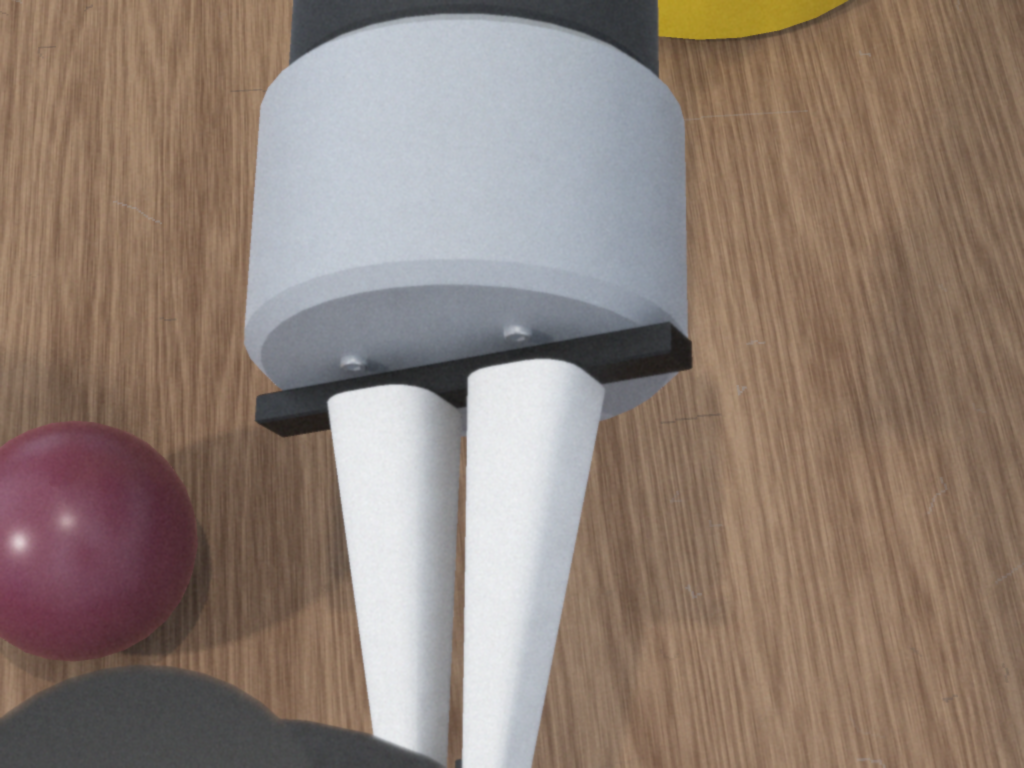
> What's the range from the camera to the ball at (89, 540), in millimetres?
454
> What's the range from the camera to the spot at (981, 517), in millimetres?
521
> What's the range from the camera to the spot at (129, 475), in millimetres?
464
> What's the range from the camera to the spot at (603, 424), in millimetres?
534
